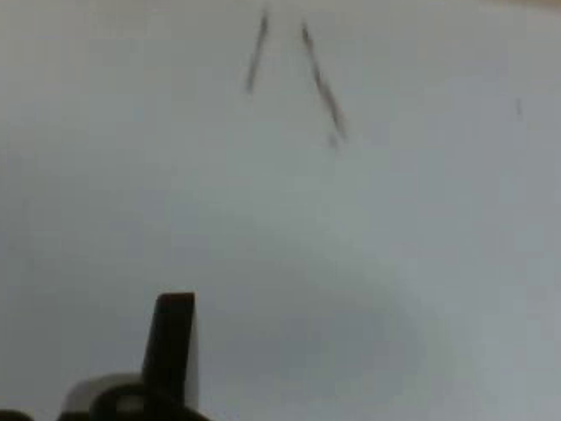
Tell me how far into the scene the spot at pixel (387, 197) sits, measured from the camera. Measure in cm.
30.4 centimetres.
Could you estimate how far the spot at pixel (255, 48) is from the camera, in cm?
31.8 centimetres.
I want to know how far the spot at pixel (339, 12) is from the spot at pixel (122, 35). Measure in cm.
6.8 centimetres.
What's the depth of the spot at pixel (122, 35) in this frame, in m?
0.321 metres.
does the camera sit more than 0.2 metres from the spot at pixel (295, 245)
Yes.
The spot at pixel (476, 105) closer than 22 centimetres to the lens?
No.
